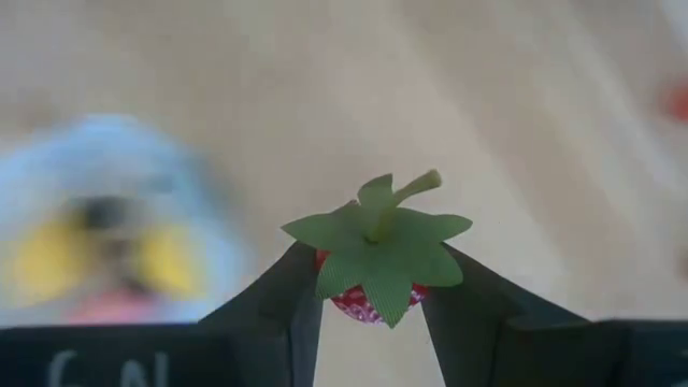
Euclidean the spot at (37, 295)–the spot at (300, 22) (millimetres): 291
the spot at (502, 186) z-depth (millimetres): 235
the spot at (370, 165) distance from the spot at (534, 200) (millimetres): 114
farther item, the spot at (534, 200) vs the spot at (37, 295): spot at (37, 295)
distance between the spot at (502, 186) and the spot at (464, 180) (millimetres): 26
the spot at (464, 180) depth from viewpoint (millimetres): 237
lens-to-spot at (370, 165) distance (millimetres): 241
